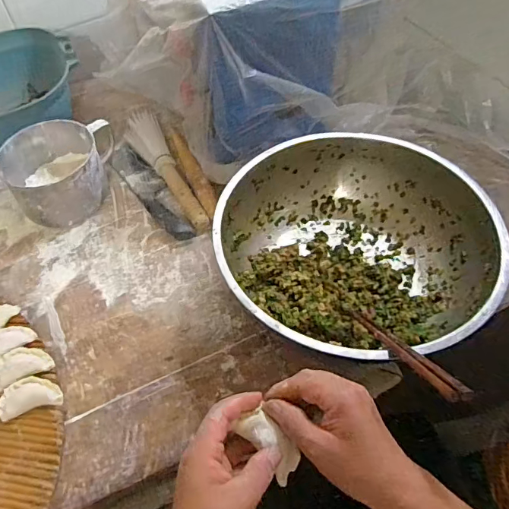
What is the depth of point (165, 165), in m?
0.674
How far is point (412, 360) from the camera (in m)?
0.395
